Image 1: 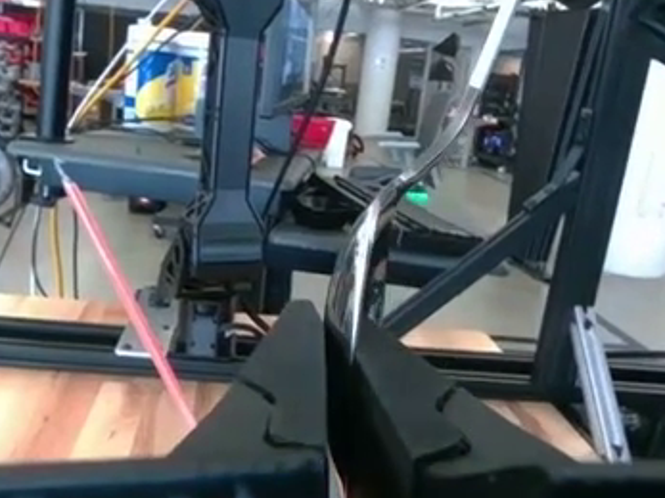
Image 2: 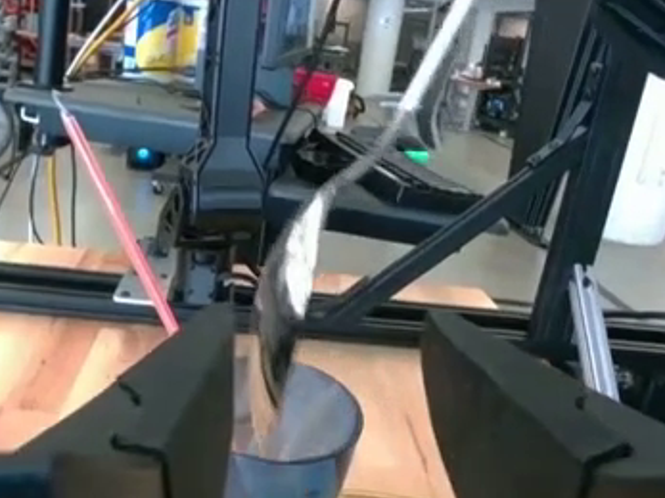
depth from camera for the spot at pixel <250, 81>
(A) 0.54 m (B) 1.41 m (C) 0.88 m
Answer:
A
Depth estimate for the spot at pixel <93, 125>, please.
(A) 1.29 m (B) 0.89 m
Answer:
B
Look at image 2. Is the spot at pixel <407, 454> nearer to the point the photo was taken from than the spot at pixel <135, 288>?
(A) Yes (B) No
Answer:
A
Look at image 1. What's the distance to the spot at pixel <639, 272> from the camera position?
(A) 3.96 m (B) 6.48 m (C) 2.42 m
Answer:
A
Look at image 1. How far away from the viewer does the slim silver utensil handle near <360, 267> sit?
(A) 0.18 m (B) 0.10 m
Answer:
B
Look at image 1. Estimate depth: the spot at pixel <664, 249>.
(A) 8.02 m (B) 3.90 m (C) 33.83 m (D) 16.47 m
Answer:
B
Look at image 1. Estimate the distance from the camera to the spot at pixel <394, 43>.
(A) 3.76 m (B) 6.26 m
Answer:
A
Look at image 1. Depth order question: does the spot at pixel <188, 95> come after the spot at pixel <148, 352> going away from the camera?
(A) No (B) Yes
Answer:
B
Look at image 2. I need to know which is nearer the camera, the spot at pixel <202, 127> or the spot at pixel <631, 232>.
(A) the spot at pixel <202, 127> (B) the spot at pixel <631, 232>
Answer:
A
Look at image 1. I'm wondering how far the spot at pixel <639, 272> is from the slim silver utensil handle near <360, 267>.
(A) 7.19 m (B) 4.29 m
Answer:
B
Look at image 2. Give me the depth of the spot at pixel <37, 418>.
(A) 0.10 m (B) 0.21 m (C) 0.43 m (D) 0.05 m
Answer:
C
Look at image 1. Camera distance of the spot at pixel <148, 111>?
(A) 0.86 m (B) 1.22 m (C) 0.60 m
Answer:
B
